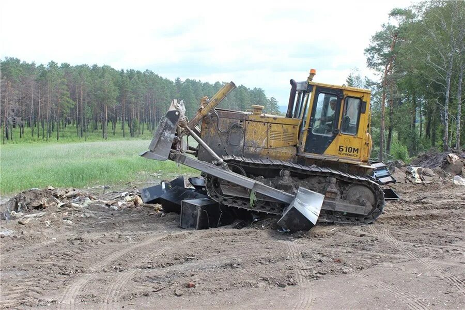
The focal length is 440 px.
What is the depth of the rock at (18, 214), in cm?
1048.4
